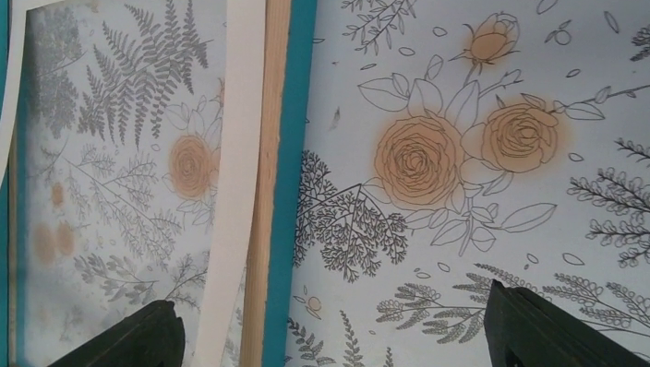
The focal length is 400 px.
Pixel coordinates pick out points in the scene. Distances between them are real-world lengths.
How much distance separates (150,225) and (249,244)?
0.363ft

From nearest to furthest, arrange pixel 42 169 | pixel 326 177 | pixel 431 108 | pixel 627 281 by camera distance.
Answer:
1. pixel 627 281
2. pixel 431 108
3. pixel 326 177
4. pixel 42 169

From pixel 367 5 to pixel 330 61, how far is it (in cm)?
3.0

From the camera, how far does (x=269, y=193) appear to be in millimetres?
190

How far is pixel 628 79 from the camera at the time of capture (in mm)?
132

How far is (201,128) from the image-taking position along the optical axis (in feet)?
0.790

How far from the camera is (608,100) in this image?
13.5cm

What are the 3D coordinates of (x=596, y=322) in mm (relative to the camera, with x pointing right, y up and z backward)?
(97, -49, -140)

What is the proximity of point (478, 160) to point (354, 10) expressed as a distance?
9.0 cm

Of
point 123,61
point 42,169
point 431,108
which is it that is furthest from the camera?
point 42,169

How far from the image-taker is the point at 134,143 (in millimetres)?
278

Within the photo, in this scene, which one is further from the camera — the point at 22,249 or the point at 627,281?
the point at 22,249

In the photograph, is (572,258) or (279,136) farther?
(279,136)

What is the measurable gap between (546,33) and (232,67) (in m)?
0.149

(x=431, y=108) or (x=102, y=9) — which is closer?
(x=431, y=108)

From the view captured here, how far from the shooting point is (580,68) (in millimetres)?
139

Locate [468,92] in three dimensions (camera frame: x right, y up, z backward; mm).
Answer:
(58, 37, -159)

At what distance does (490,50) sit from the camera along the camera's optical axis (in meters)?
0.154

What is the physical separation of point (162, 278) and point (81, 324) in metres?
0.124

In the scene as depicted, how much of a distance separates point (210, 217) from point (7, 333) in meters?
0.306

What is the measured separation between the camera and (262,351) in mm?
201

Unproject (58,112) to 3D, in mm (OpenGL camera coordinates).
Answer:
(-225, 60, -331)

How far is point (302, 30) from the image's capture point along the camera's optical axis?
0.188 metres
